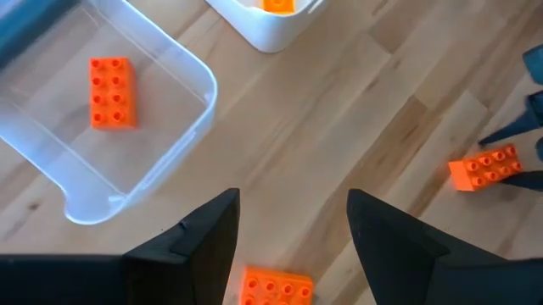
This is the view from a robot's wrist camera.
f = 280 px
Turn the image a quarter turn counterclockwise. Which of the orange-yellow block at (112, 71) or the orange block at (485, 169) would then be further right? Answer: the orange block
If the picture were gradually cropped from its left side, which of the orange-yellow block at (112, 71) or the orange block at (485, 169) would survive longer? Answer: the orange block
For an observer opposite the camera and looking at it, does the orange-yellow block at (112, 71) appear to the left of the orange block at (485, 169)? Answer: no
